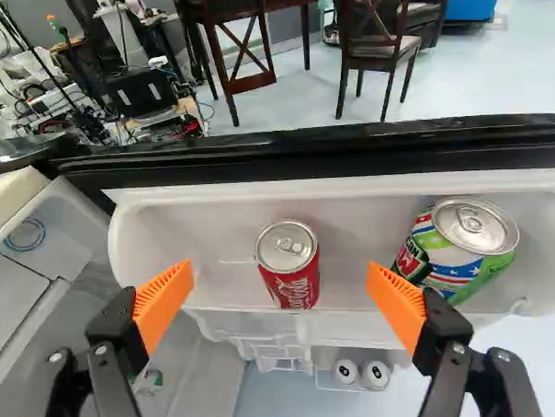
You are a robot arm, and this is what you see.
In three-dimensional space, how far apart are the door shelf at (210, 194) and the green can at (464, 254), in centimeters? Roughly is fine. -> 19 cm
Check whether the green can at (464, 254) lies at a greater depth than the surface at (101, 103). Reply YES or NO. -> NO
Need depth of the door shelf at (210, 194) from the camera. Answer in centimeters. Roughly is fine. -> 19 cm
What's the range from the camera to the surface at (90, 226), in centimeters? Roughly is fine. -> 26 cm
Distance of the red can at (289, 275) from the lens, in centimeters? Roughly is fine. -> 17 cm
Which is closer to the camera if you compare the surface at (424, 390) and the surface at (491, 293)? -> the surface at (491, 293)
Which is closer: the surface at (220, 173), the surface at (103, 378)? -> the surface at (103, 378)
